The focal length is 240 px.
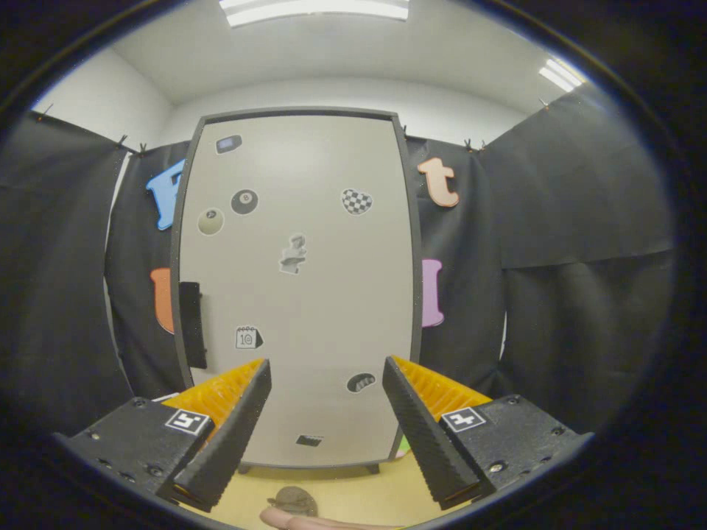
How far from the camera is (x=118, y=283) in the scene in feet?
2.114

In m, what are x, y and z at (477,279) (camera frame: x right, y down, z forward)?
(0.539, 0.064, 0.945)

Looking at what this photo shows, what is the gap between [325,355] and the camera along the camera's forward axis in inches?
12.82

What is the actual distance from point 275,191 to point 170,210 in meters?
0.760

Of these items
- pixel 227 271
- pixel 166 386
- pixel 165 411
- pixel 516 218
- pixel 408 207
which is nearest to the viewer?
pixel 165 411

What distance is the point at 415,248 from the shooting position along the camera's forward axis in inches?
14.04

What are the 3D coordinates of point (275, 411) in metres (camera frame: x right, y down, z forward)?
(-0.117, 0.274, 0.308)

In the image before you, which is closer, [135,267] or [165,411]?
[165,411]

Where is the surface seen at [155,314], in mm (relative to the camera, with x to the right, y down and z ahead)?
(-762, 218, 685)

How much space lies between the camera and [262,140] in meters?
0.329

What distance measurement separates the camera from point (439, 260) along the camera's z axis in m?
0.920

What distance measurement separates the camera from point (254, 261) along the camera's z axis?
312mm

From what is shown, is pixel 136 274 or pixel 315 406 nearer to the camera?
pixel 315 406

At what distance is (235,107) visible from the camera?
1250mm

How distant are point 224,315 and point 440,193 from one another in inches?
37.63

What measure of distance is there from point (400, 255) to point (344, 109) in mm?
327

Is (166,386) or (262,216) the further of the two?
(166,386)

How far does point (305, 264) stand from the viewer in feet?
1.067

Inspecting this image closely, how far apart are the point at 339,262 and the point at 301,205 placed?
10.9cm

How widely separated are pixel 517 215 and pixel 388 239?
874 mm

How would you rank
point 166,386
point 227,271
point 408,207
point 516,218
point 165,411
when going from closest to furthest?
point 165,411
point 227,271
point 408,207
point 166,386
point 516,218

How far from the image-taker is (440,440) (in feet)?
0.195

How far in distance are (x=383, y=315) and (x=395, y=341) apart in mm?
53
